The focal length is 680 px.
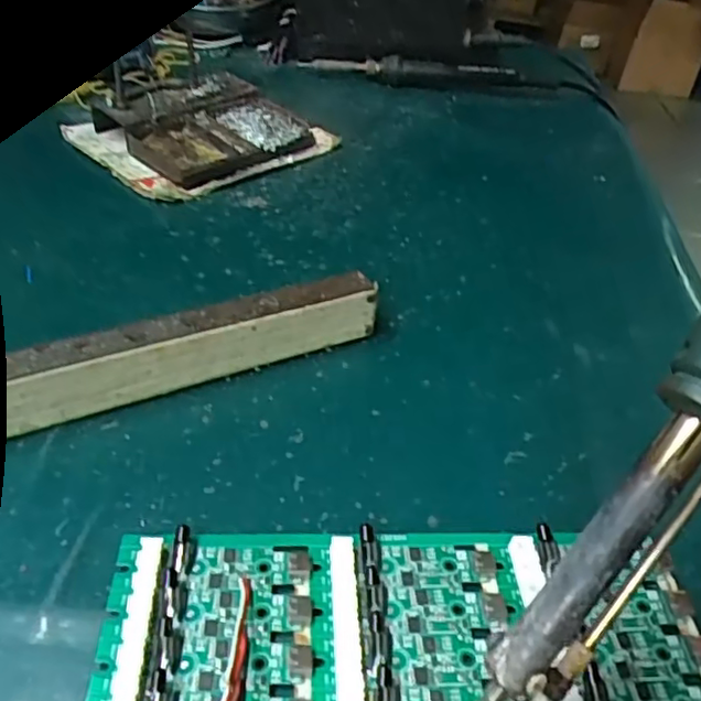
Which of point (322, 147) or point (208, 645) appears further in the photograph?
point (322, 147)

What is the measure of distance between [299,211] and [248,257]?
0.059m

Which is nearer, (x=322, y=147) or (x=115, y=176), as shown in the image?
(x=115, y=176)

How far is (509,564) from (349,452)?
7.5 cm

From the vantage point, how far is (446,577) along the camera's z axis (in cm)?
23.1

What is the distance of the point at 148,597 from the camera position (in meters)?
0.210

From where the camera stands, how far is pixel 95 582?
22.2cm

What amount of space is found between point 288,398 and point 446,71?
39.3cm

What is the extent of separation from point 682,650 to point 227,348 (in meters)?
0.199

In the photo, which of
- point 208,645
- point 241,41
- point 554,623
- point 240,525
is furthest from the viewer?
point 241,41

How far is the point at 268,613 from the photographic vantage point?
216 mm

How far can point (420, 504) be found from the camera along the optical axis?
0.258 meters

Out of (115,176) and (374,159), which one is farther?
(374,159)

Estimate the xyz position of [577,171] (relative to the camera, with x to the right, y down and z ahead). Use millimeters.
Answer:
(163, -129, 490)

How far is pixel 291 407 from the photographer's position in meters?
0.291

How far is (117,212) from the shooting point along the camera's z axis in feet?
1.309

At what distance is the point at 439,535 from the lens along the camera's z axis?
0.799 ft

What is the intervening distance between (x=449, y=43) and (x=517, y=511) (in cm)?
46.4

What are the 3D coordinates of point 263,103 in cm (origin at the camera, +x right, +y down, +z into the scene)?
(-6.4, -18.2, 50.0)

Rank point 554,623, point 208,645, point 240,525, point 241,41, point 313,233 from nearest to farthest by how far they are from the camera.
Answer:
1. point 554,623
2. point 208,645
3. point 240,525
4. point 313,233
5. point 241,41

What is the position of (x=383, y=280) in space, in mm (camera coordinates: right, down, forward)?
(18, -38, 367)

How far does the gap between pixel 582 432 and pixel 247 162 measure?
0.271 metres

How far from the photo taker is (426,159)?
481 mm
